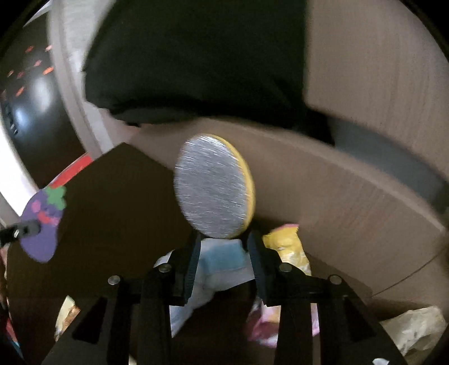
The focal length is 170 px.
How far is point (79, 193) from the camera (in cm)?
27.8
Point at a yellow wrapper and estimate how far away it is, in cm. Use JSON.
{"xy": [289, 247], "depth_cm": 13.2}
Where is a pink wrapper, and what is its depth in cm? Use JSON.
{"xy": [263, 325], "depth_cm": 10.9}
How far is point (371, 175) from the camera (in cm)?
8.2
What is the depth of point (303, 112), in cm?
9.6
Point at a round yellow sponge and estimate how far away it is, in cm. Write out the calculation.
Position in the image: (214, 188)
Opposite edges: (199, 135), (228, 238)
Apparent size = √((228 − 199)² + (238 − 135)²) = 107 px
Actual size ≈ 10.4 cm
Depth = focal length × actual size ÷ apparent size = 170 × 10.4 ÷ 107 = 16.5 cm
